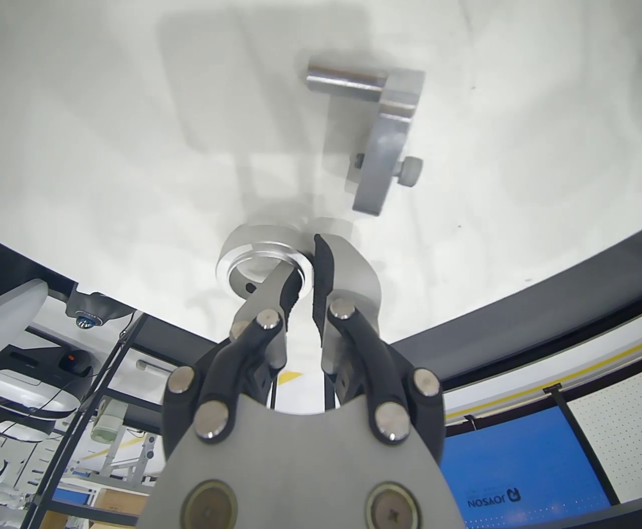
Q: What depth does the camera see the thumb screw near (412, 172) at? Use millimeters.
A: Roughly 77 millimeters.
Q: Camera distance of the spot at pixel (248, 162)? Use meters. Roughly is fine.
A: Roughly 0.10 meters.
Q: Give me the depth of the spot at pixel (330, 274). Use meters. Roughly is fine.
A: Roughly 0.10 meters.
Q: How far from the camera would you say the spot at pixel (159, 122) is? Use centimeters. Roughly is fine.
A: Roughly 9 centimeters.
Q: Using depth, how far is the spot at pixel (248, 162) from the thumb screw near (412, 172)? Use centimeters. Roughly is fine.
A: Roughly 6 centimeters.
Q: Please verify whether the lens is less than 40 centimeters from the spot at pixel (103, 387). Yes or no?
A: No.
